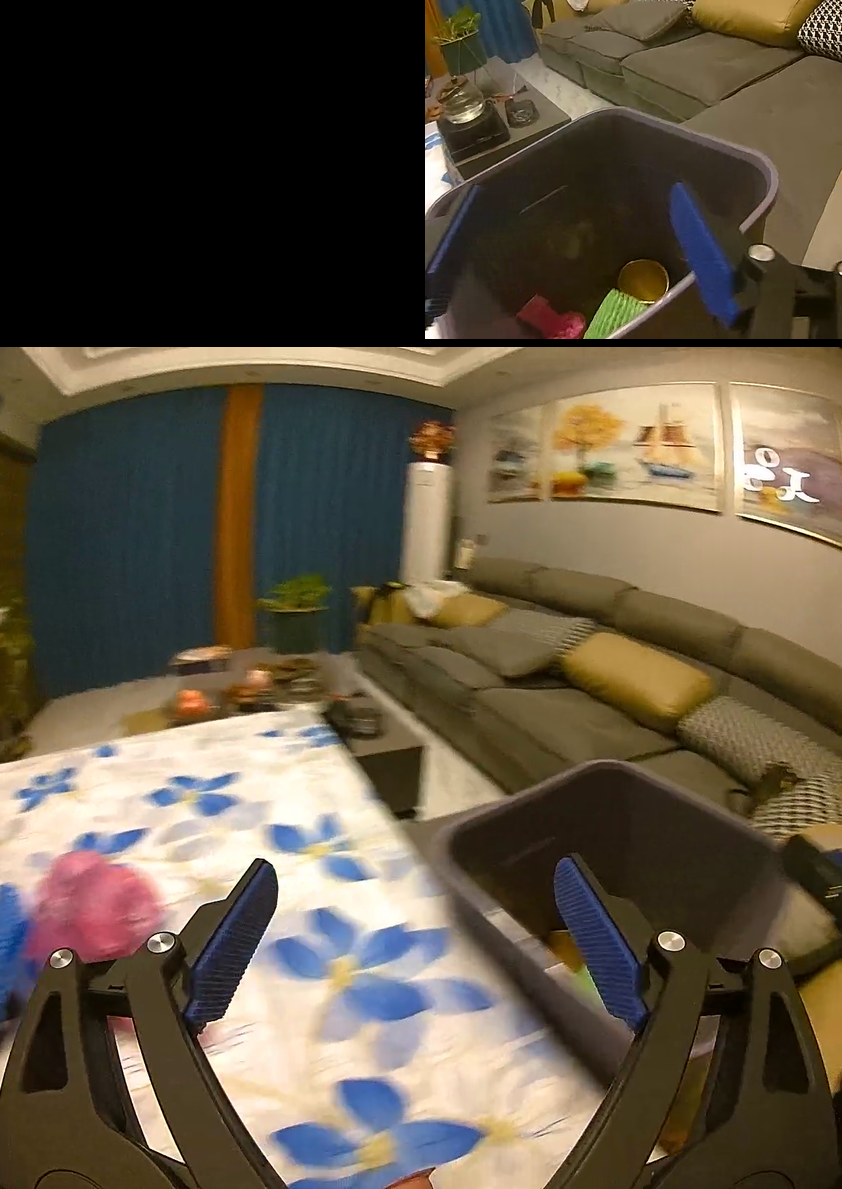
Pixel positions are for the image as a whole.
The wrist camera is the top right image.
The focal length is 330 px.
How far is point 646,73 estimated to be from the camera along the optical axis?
1305mm

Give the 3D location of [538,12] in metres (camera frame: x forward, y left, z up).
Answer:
(2.335, 0.736, 1.237)

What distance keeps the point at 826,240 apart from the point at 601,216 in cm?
29.3

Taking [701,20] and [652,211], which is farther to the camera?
[701,20]

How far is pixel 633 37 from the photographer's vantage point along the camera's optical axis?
157.8 cm

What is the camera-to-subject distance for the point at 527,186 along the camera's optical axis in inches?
12.88

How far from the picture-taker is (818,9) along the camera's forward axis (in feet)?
3.43

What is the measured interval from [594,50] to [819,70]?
111.6 cm

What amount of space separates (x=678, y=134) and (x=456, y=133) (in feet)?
2.67

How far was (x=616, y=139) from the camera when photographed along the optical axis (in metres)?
0.35

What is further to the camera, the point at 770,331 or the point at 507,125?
the point at 507,125

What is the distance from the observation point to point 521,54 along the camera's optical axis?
10.013 ft

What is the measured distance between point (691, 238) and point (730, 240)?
0.053ft

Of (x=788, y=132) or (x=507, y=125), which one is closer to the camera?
(x=788, y=132)

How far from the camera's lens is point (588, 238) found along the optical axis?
15.08 inches

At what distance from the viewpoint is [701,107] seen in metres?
1.08

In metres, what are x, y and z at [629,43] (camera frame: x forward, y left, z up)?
(1.550, 0.009, 0.617)
